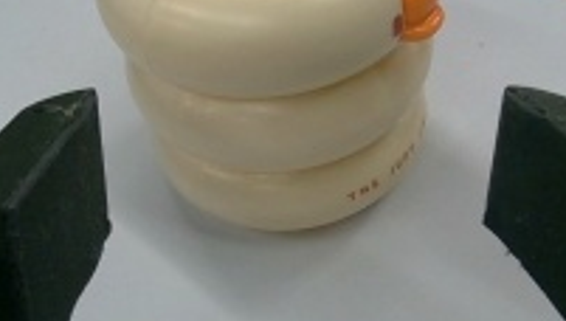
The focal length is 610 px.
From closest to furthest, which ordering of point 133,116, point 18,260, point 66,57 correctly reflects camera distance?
point 18,260
point 133,116
point 66,57

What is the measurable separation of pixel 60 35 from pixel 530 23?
22.9 centimetres

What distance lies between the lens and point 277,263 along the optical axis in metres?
0.21

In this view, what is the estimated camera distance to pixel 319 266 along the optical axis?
0.684 ft

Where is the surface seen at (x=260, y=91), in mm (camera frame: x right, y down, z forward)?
(-6, -19, 164)

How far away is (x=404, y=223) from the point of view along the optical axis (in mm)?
217

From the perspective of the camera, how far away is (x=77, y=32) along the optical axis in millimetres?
309

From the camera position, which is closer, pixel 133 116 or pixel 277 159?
pixel 277 159

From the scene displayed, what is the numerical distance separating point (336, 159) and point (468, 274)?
59 mm

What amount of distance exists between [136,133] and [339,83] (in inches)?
4.63

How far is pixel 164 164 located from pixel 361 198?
0.07 metres

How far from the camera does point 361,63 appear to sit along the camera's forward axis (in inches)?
6.45

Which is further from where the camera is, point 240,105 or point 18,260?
point 240,105

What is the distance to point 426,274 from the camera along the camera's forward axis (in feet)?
0.67

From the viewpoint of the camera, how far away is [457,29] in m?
0.28

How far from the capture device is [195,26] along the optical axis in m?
0.16

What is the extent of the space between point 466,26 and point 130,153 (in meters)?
0.16

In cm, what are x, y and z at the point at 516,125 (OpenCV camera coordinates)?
(3.8, -0.6, 10.0)

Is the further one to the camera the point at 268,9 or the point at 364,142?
the point at 364,142

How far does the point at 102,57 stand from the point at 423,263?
18.1 centimetres

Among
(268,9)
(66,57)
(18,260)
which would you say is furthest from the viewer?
(66,57)

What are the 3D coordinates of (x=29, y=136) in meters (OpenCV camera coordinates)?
(-0.037, -0.003, 0.086)

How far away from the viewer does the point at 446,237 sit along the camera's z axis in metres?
0.21
